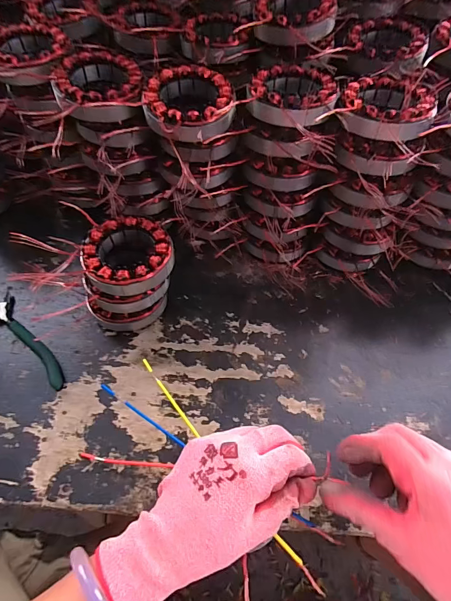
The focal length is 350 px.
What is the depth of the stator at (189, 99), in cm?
34.0
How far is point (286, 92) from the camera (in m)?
0.332
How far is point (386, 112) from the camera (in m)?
0.322
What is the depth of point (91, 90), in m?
0.331
